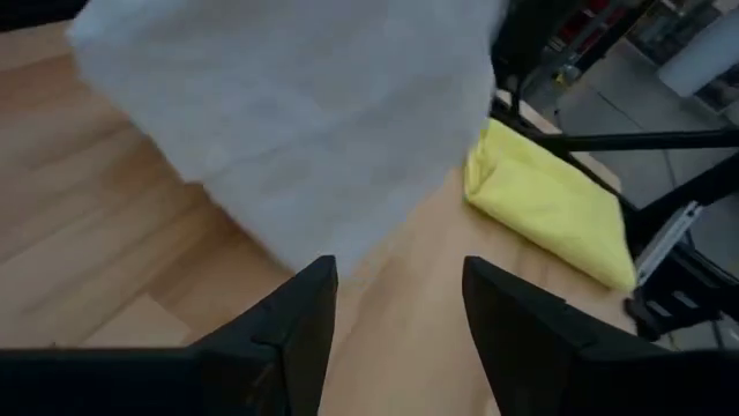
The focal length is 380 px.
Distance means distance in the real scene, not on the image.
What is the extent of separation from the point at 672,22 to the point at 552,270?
5.358 metres

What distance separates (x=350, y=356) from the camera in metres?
0.295

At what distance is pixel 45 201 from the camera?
0.843 feet

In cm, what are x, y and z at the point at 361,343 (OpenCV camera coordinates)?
(-0.8, 10.8, 30.6)

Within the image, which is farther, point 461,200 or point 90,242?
point 461,200

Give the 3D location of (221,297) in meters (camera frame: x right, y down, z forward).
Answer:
(-0.112, 0.063, 0.276)

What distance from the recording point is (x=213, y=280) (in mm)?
280

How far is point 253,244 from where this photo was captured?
312 millimetres

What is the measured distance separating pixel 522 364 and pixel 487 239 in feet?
1.320

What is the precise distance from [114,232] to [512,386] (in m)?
0.286

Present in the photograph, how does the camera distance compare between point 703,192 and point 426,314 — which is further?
point 703,192

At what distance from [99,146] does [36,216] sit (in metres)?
0.075

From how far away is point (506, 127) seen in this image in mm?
560

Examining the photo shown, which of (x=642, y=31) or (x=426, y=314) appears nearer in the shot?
(x=426, y=314)

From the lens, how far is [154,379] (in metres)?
0.035

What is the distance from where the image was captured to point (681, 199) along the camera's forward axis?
57.6 centimetres

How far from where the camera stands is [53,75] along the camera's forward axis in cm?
31.4
